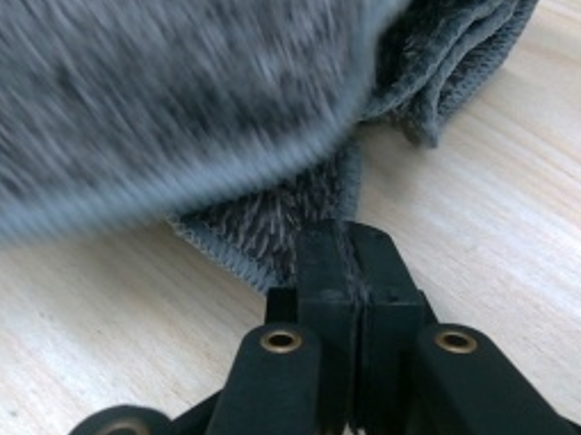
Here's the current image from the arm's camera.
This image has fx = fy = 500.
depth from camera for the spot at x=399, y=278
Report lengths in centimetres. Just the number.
8
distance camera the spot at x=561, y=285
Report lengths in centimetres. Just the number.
11
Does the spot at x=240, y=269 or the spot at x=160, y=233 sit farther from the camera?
spot at x=160, y=233
